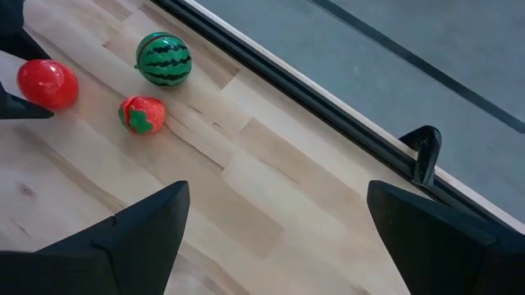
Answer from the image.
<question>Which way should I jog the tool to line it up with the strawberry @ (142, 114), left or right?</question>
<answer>left</answer>
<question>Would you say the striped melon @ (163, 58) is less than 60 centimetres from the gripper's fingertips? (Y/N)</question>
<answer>Y</answer>
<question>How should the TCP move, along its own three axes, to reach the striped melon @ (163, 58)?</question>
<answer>left by 4.7 inches, up by 1.7 inches and forward by 8.5 inches</answer>
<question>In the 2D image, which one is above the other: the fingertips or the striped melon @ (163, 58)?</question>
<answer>the striped melon @ (163, 58)</answer>
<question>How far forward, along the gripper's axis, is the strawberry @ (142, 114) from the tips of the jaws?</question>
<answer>7.3 inches</answer>
